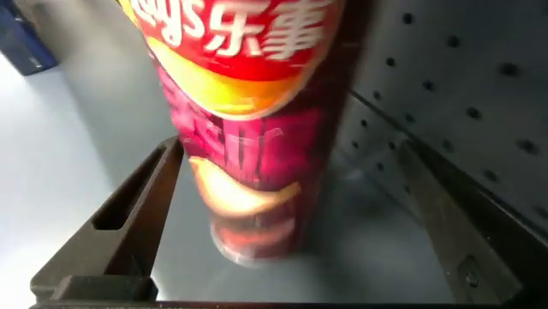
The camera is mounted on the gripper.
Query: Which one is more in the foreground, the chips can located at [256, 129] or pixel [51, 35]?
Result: the chips can located at [256, 129]
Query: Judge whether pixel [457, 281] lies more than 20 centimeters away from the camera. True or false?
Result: false
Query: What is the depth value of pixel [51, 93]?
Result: 29.2 centimeters
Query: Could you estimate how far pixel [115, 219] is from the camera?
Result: 8.3 centimeters
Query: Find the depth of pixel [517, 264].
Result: 6.5 centimeters
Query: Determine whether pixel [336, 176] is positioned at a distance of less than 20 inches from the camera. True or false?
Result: true
